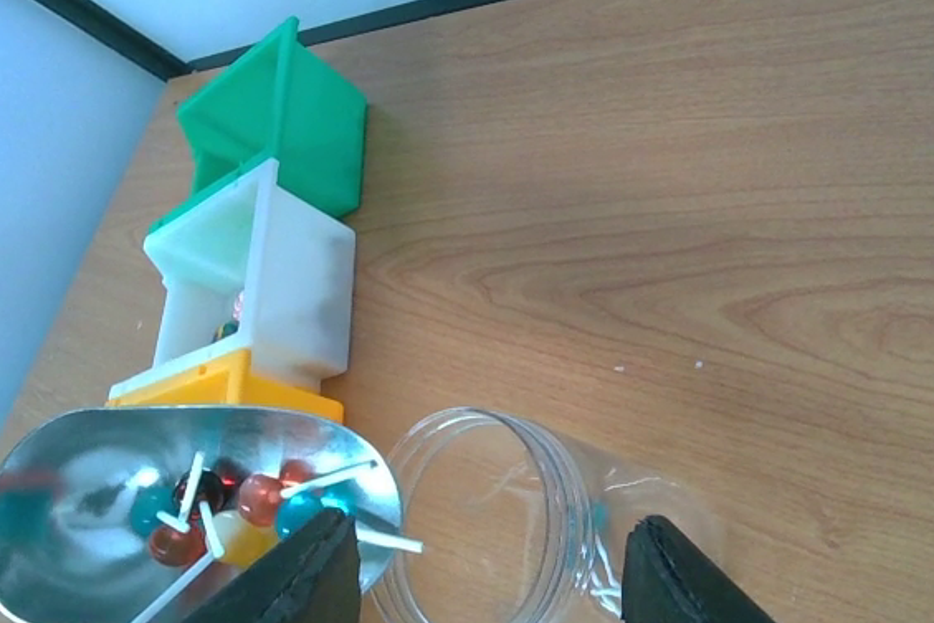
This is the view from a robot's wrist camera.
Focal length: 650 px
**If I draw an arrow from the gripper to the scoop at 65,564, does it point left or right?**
Left.

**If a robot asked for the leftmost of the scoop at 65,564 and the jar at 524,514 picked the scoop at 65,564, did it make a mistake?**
No.

